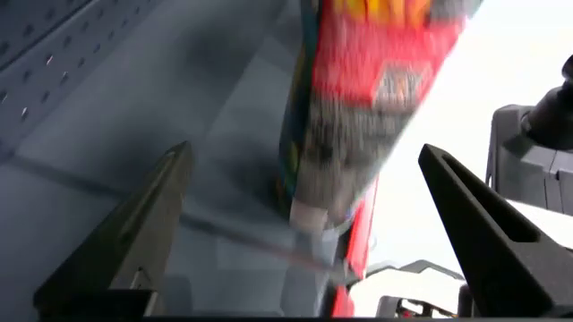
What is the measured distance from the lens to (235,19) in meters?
0.38

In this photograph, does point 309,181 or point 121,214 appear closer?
point 121,214

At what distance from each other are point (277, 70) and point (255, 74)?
0.083 ft

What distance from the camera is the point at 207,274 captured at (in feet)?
0.69

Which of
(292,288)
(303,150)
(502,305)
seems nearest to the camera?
(502,305)

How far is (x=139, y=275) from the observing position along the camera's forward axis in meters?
0.08

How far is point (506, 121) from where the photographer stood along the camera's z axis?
1.638 feet

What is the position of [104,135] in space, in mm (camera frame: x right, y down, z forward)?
(-167, -30, 269)

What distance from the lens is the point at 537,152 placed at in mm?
452

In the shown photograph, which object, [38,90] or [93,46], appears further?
[93,46]

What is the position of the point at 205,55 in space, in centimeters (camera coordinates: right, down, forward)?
(-9.2, -12.9, 33.5)

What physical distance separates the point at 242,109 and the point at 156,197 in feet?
0.69

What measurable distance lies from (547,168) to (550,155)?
0.071 ft

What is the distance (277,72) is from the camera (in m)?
0.32

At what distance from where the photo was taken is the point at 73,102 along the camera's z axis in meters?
0.29

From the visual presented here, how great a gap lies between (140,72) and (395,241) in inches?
38.52

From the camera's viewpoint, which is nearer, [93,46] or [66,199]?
[66,199]

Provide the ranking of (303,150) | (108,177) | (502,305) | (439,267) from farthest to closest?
(439,267), (108,177), (303,150), (502,305)

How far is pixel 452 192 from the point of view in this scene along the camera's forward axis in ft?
0.33

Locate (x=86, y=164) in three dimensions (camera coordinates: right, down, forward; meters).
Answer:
(-0.173, -0.003, 0.253)

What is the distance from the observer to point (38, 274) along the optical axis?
20.6 cm

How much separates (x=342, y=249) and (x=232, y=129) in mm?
147

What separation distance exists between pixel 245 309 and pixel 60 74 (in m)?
0.28
